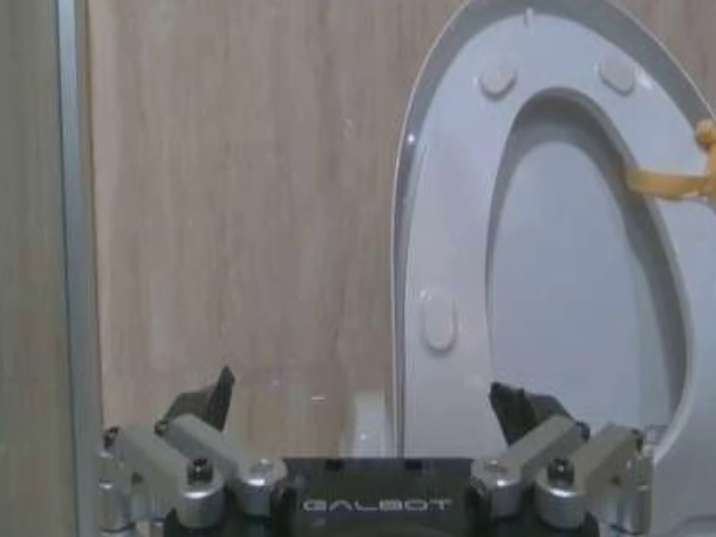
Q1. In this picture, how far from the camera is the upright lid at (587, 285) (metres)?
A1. 0.570

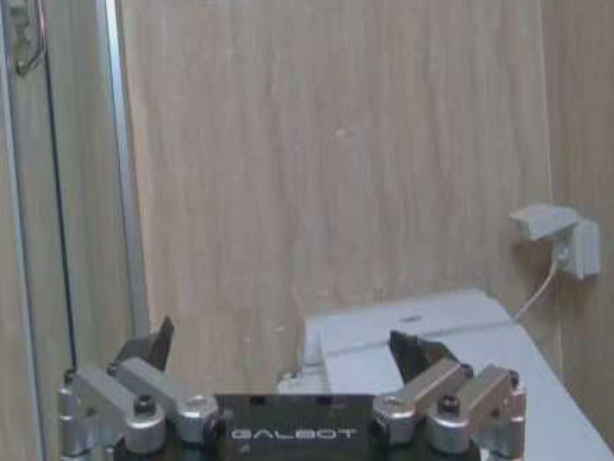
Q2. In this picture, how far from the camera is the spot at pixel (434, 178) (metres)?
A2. 1.166

